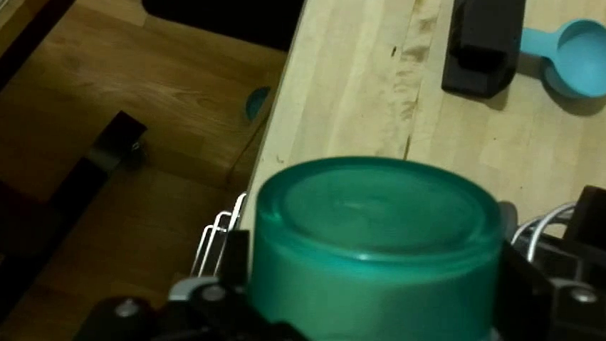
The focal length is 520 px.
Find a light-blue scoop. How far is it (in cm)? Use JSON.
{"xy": [587, 60], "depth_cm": 47.4}
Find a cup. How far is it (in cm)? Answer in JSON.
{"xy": [372, 312], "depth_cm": 13.2}
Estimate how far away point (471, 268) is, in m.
0.134
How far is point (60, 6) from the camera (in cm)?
46.9
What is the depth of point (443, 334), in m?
0.137
